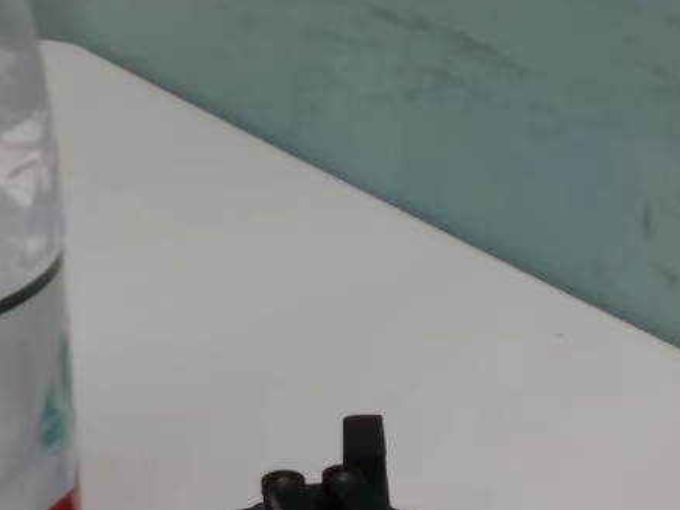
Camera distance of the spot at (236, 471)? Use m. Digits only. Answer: 0.302
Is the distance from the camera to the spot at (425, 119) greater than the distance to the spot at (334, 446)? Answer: yes
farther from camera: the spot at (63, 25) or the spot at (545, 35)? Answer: spot at (63, 25)
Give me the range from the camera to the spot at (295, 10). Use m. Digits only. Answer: 0.571
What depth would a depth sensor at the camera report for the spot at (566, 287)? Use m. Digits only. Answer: 0.444
